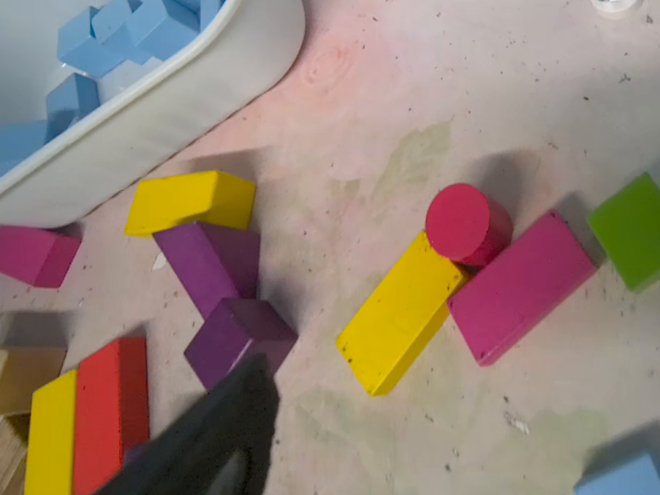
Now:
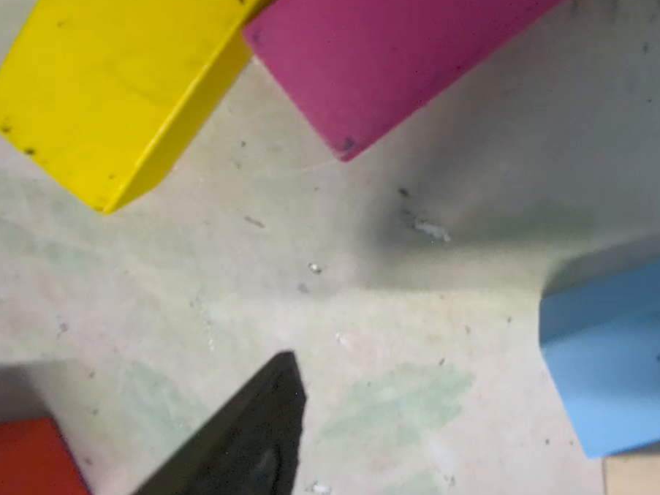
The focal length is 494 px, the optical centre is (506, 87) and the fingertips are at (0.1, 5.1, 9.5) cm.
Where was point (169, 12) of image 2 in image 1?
[420, 293]
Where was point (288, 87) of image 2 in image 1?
[461, 328]
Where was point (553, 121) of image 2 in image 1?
[580, 355]
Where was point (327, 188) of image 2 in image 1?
[468, 396]
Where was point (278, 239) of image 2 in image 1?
[439, 431]
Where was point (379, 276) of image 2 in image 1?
[489, 459]
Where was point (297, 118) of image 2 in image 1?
[461, 347]
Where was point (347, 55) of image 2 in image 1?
[486, 311]
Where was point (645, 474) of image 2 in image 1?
out of view
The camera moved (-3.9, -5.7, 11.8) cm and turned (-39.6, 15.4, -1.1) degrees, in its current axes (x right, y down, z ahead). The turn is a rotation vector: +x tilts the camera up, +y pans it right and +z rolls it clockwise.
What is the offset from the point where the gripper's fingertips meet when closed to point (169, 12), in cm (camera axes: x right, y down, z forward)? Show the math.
Same point in image 1: (420, 293)
Lens distortion: small
Without the rotation = (420, 293) rotated by (39.6, -15.4, 1.1) degrees = (273, -67)
Parallax in x = 273 - 169 = 104 px
Pixels from centre = 273 - 506 = -233 px
Depth = (focal length * move right - pixels from centre * move ahead) / parallax = (494 * (-3.9) - (-233) * 11.8) / 104 = (-1926.6 - (-2749.4)) / 104 = 822.8 / 104 = 7.9 cm
Right of the camera = (x - centre x) * depth / focal length = (169 - 506) * 7.9 / 494 = -5.4 cm
Down from the camera = (y - centre y) * depth / focal length = (12 - 87) * 7.9 / 494 = -1.2 cm
Offset = (right, down, depth) - fingertips = (-5.4, -1.2, 7.9) - (0.1, 5.1, 9.5) = (-5.5, -6.3, -1.6) cm
Would closing now pinch that exact spot? no
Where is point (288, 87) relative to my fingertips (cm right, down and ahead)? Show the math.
Same point in image 1: (461, 328)
Lens distortion: small, but non-square pixels can throw off triangulation
Depth by eye ~ 8.6 cm
Right of the camera = (x - centre x) * depth / focal length = (288 - 506) * 8.6 / 494 = -3.8 cm
Down from the camera = (y - centre y) * depth / focal length = (87 - 87) * 8.6 / 494 = 0.0 cm
Offset = (right, down, depth) - fingertips = (-3.8, 0.0, 8.6) - (0.1, 5.1, 9.5) = (-3.9, -5.1, -0.9) cm
Would closing now pinch that exact spot? no
